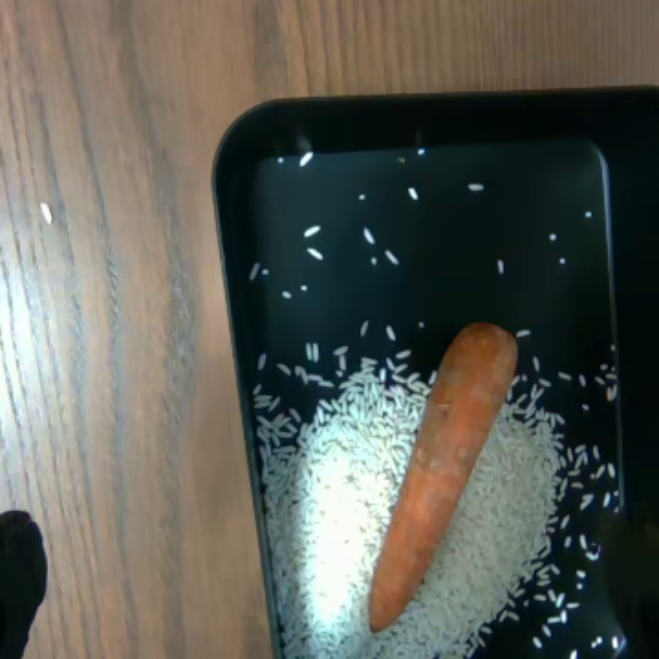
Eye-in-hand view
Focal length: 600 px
**Gripper shoves the orange carrot sideways, camera view: which way does it go, left or right?
a. left
b. right**
b

**If an object sitting exactly at the photo's centre swapped places with the orange carrot, which way would that object move, right or left?
a. right
b. left**
a

